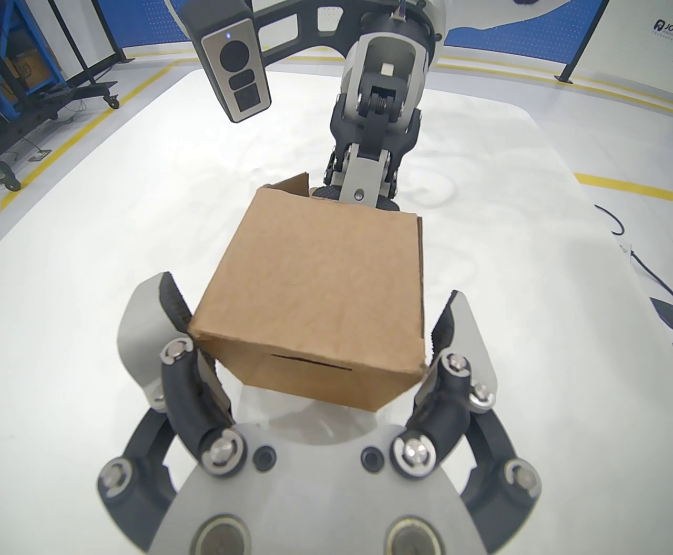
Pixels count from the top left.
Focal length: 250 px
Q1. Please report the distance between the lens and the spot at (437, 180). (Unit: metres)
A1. 0.27 m.

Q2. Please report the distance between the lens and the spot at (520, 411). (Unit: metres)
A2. 0.15 m.

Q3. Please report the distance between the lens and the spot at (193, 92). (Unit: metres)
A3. 0.38 m.

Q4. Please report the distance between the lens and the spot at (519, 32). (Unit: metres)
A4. 1.96 m.

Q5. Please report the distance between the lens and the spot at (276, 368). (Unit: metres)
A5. 0.10 m.

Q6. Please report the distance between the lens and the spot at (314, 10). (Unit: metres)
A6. 0.15 m.

